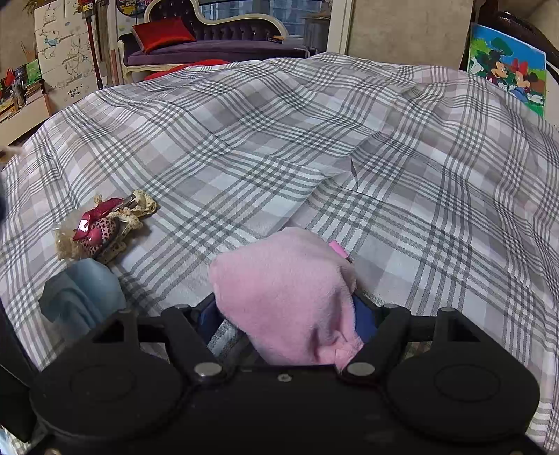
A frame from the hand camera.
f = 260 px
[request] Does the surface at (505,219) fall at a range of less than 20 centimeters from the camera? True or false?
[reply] False
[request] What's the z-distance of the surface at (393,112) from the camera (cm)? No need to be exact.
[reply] 36 centimeters
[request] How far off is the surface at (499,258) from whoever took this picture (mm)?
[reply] 197 millimeters
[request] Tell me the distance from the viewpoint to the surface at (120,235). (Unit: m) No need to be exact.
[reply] 0.19 meters
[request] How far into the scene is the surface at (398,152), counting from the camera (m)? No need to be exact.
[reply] 0.33 meters
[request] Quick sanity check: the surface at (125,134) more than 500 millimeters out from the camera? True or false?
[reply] False
